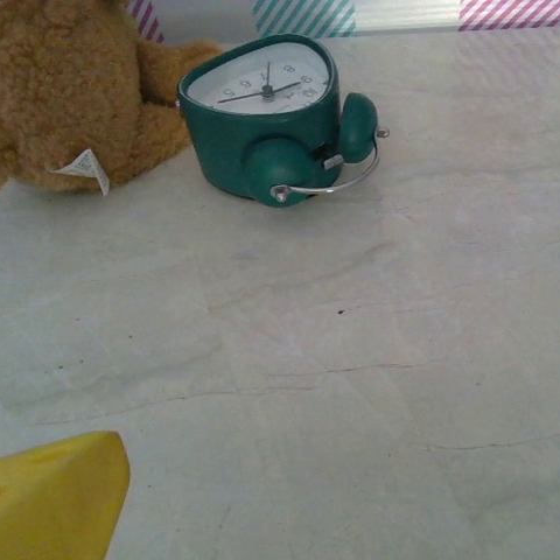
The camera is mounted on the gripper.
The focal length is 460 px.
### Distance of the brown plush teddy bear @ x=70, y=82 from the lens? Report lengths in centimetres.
22.2cm

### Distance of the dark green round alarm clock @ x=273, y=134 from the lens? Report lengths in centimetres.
21.7cm

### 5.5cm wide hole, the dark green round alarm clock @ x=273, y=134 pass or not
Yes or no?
no

